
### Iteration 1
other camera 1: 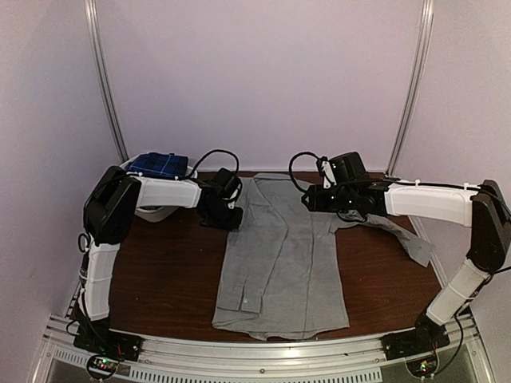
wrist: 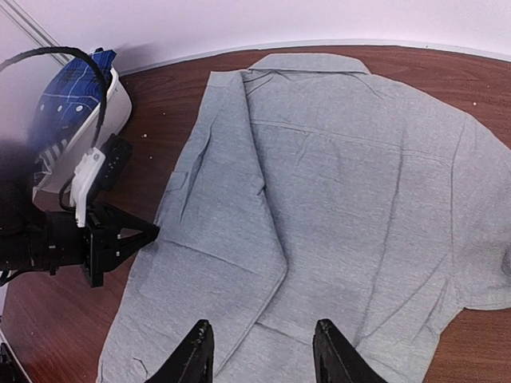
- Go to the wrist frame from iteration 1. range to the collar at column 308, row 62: 33.8 centimeters.

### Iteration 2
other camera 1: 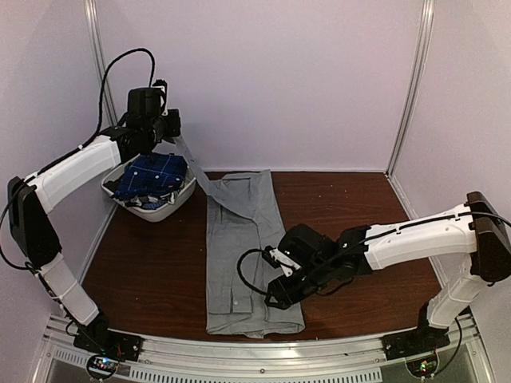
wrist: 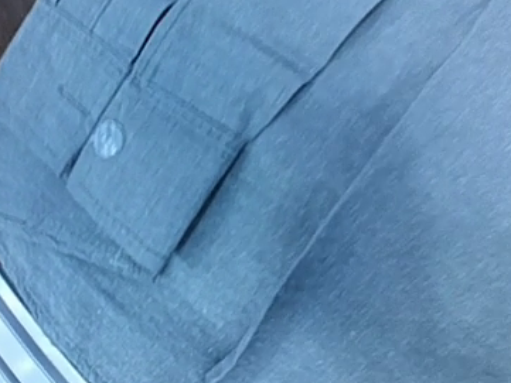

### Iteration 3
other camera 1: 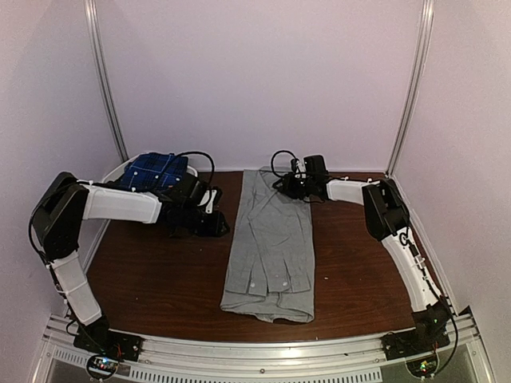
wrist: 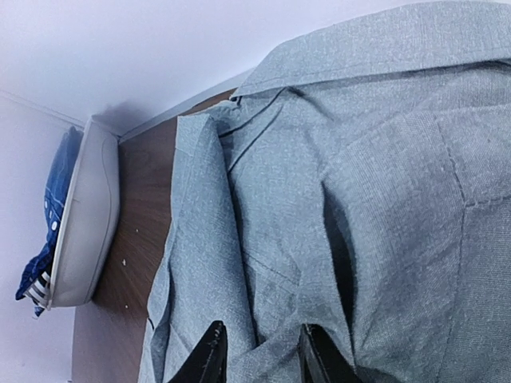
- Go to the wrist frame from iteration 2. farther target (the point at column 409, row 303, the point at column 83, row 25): The point at column 83, row 25.
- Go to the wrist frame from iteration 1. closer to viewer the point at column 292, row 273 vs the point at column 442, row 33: The point at column 292, row 273.
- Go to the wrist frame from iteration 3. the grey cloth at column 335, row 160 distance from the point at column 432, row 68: 5.7 centimeters.
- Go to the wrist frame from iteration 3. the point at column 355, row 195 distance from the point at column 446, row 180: 3.5 centimeters.
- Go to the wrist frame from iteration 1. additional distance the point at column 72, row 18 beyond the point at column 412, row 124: 16.5 centimeters.
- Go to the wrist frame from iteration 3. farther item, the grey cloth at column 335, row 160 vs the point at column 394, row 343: The grey cloth at column 335, row 160.
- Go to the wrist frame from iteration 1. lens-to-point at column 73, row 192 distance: 21.8 centimeters.
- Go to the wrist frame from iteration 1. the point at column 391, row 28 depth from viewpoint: 32.2 centimeters.
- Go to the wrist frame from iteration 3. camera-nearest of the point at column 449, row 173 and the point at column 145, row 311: The point at column 449, row 173.
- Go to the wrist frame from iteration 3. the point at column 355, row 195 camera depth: 9.7 centimeters.
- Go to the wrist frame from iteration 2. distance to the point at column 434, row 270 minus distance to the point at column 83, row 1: -4.1 centimeters.
